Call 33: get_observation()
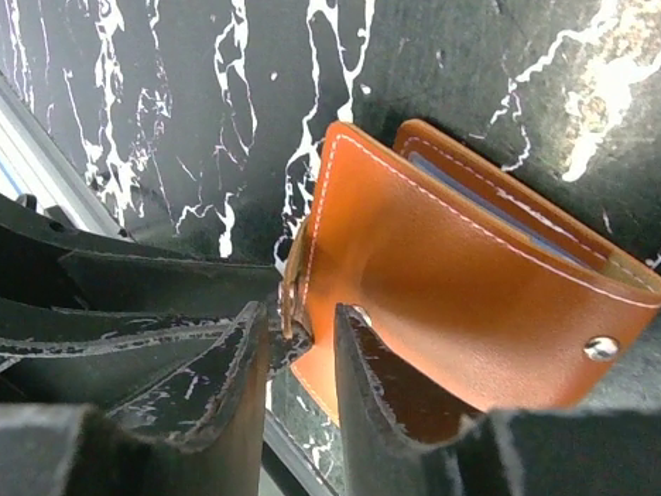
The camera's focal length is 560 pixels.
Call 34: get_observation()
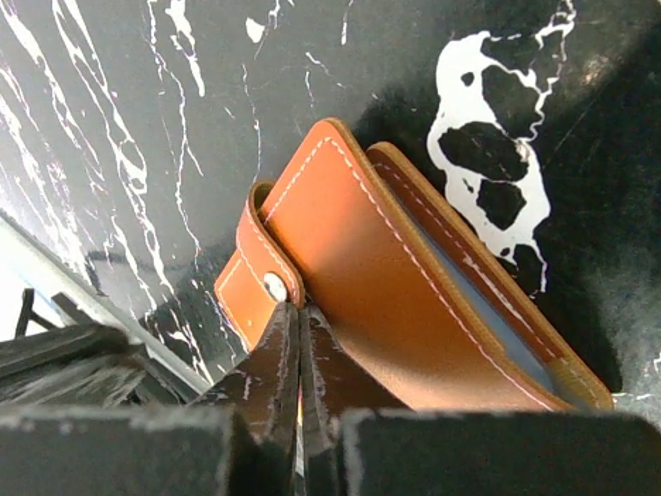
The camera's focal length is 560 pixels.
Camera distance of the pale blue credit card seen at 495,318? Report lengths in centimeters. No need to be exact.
11 centimeters.
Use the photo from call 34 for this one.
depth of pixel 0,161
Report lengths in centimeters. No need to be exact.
38 centimeters.
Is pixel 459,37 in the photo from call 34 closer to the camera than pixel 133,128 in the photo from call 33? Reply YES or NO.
YES.
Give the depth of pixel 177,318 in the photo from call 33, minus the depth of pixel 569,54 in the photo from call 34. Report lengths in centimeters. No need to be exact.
8 centimeters.
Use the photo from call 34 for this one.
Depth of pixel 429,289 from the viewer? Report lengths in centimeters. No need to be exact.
11 centimeters.
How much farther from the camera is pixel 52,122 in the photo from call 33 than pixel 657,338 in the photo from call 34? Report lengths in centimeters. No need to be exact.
25 centimeters.
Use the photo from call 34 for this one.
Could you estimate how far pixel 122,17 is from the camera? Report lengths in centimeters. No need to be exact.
17 centimeters.
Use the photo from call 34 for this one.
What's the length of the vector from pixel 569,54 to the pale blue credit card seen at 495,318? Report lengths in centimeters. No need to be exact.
5 centimeters.
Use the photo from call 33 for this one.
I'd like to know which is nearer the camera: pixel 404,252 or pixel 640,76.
Pixel 640,76.
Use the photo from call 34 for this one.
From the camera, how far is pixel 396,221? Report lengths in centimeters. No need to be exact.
11 centimeters.
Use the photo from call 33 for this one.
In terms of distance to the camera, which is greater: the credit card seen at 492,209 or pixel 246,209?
Pixel 246,209.
